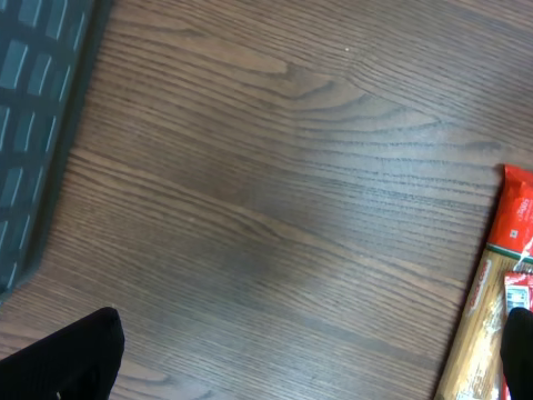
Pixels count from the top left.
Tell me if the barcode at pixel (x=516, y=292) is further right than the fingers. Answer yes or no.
yes
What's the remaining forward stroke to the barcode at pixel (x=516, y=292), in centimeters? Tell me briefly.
The barcode at pixel (x=516, y=292): 14.1 cm.
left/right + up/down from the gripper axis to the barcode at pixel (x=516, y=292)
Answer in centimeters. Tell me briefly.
Go 15.8 cm right and 10.8 cm down.
